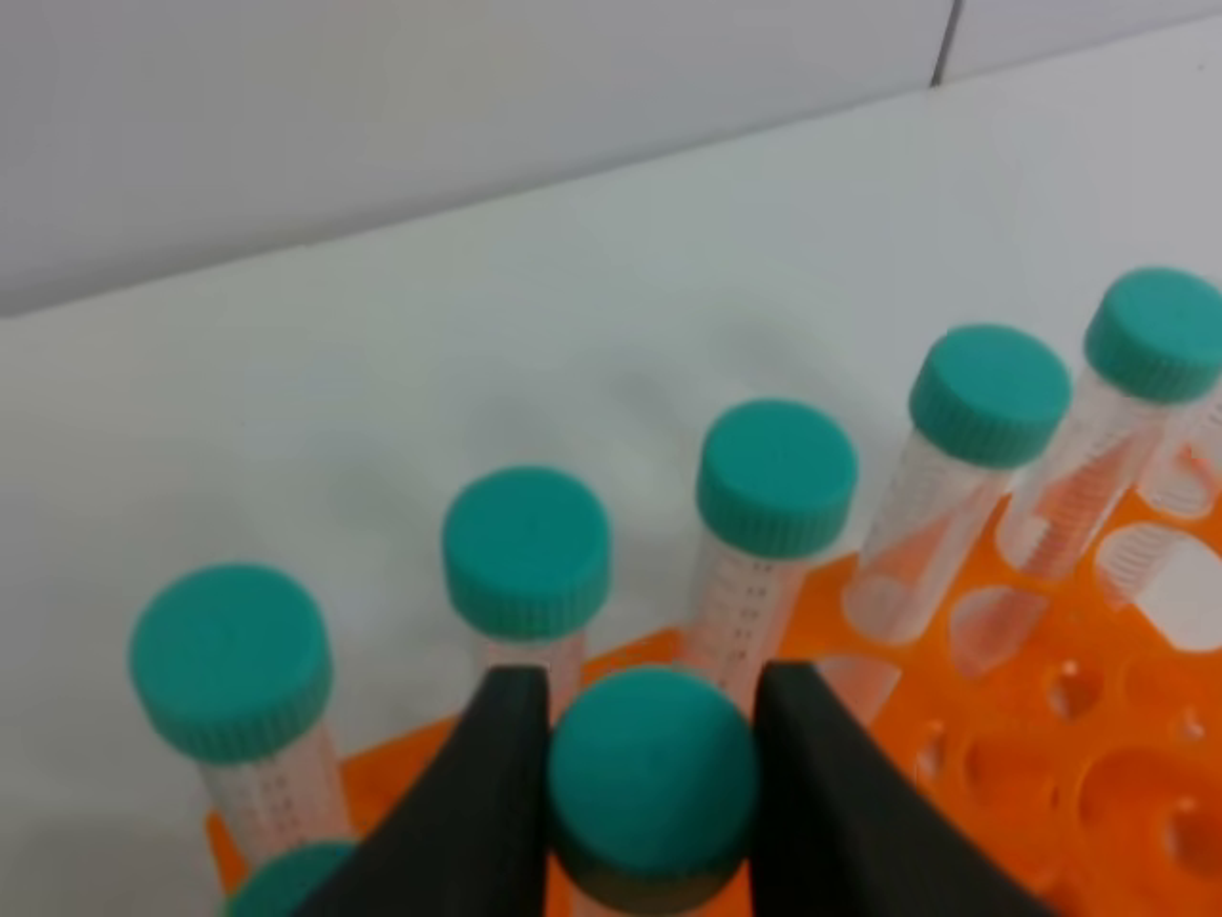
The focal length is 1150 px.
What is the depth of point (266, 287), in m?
0.34
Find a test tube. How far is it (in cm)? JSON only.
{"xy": [650, 791], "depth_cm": 10.3}
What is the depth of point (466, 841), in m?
0.08
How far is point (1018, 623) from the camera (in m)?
0.23
